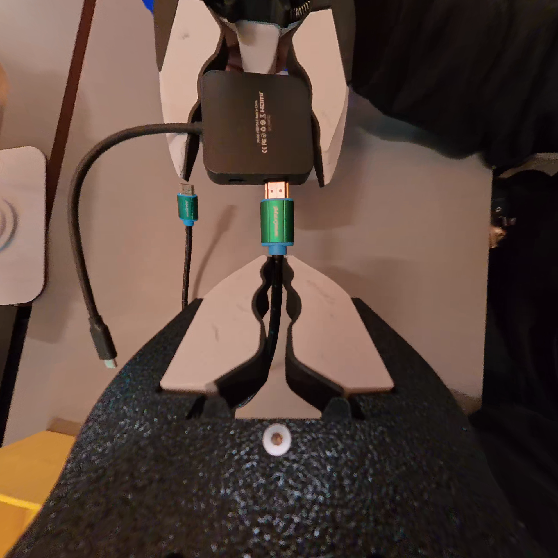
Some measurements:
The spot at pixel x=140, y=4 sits 353 mm from the camera.
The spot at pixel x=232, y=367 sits 67 mm from the camera.
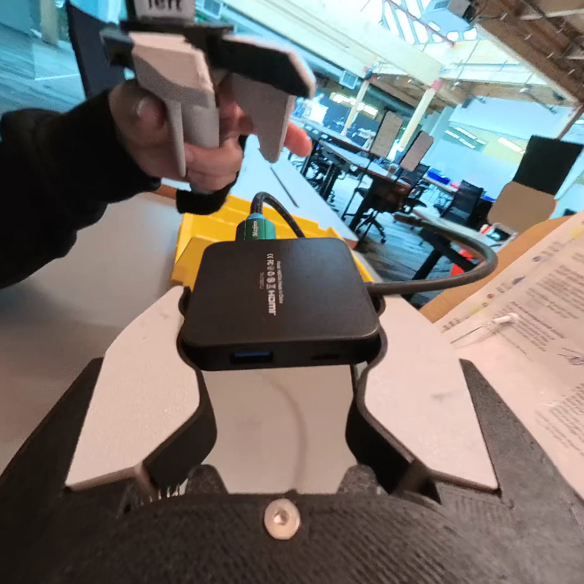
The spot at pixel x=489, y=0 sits 4592 mm from the camera.
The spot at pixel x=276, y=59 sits 150 mm from the camera.
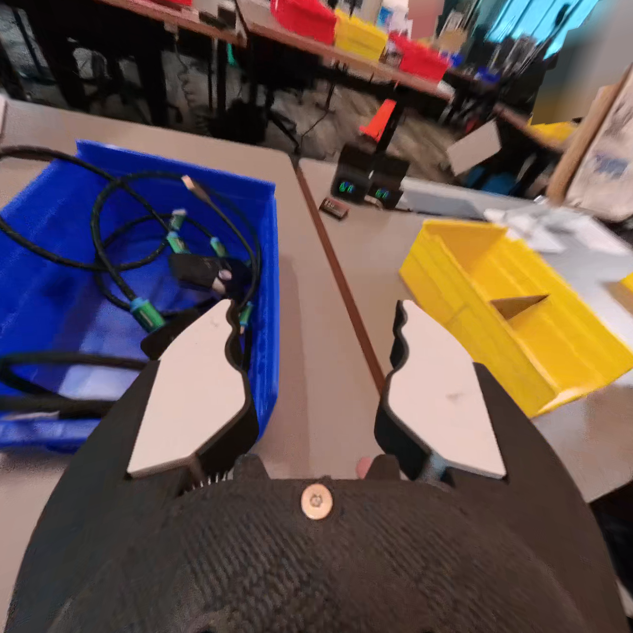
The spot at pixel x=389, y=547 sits 44 mm from the camera.
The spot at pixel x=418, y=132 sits 3715 mm from the camera.
